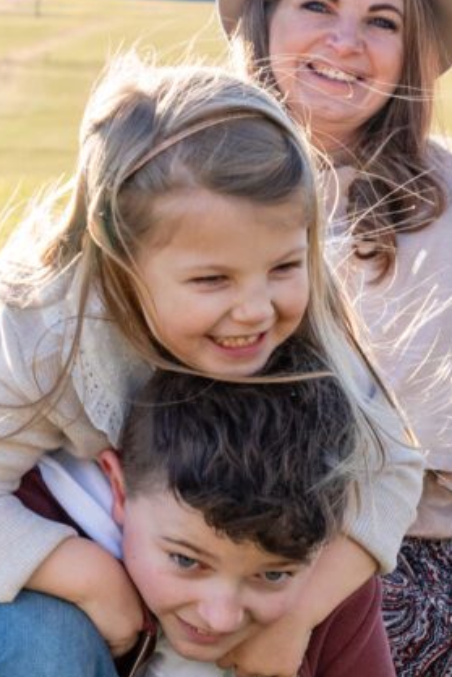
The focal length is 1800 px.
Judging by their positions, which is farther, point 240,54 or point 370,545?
point 240,54

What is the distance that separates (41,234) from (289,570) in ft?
1.96

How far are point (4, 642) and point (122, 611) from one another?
163 millimetres

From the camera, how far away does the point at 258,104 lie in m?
2.42

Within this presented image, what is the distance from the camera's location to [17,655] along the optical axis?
2333 millimetres

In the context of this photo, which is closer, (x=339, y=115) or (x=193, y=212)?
(x=193, y=212)

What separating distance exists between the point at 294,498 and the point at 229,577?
0.15m

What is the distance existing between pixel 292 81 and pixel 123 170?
1.19 metres

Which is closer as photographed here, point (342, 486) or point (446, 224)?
point (342, 486)

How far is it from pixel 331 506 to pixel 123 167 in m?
0.52

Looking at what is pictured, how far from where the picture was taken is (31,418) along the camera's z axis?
7.98ft

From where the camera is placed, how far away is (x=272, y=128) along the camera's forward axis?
7.90 ft

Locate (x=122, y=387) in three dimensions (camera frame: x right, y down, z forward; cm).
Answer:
(-14, 7, 250)

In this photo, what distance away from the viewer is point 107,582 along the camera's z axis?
2.40 metres

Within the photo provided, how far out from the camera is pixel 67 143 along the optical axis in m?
39.6

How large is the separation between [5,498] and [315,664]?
49 centimetres

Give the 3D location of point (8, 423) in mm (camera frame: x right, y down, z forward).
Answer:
(-290, 114, 2432)

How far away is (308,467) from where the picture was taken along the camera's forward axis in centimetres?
238

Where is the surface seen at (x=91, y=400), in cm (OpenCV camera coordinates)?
(-18, 8, 245)

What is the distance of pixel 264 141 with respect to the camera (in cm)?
238

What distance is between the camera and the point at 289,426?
7.87 ft
